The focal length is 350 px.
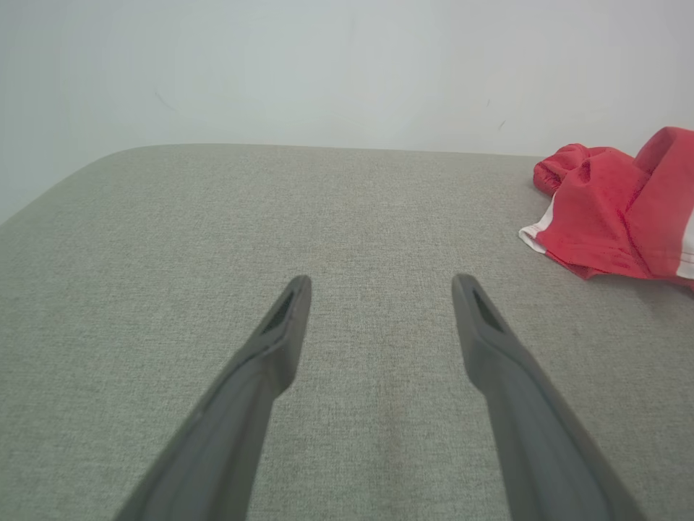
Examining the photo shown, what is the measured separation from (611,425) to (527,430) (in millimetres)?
175

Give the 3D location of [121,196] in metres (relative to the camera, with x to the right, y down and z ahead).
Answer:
(-0.219, -0.062, 0.359)

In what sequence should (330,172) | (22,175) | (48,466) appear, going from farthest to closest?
(22,175) > (330,172) > (48,466)

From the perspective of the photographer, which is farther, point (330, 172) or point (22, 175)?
point (22, 175)

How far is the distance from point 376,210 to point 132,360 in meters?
0.215

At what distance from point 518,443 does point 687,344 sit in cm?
24.6

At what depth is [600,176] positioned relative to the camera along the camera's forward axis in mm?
255

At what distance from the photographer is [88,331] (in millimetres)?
228

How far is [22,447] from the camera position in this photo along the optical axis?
0.179m

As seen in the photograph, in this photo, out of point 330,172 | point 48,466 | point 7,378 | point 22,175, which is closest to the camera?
point 48,466

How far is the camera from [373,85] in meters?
0.582

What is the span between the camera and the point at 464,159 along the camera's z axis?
0.439 m

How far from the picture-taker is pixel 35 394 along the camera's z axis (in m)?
0.199

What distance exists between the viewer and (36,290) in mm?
258

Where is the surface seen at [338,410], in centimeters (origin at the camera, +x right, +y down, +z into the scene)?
(-0.4, 8.2, 18.8)

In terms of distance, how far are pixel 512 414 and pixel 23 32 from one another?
2.658 feet

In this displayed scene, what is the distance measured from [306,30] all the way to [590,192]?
1.583ft

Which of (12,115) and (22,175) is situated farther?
(22,175)

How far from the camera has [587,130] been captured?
604mm

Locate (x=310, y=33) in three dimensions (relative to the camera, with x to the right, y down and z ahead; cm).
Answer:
(-5.4, -34.3, 54.5)

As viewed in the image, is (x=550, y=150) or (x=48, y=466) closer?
(x=48, y=466)

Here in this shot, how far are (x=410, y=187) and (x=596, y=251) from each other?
0.587 ft

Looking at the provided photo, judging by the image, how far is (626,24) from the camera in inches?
20.09
